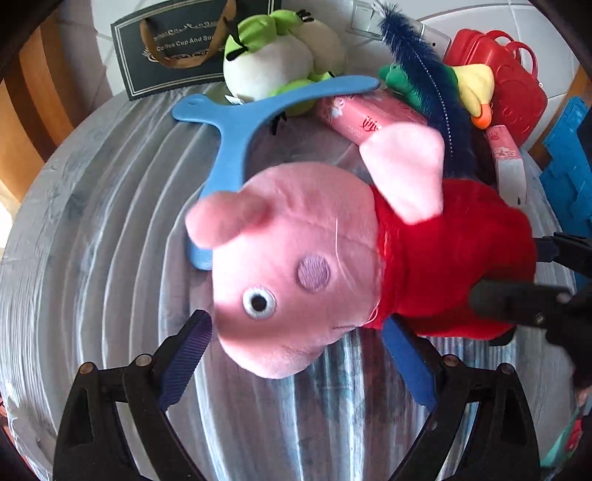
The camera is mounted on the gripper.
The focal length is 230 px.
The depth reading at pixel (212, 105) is twenty-three centimetres.
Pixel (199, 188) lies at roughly eighteen centimetres from the camera.
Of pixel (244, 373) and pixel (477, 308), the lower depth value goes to pixel (477, 308).
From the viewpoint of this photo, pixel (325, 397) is twelve centimetres away.
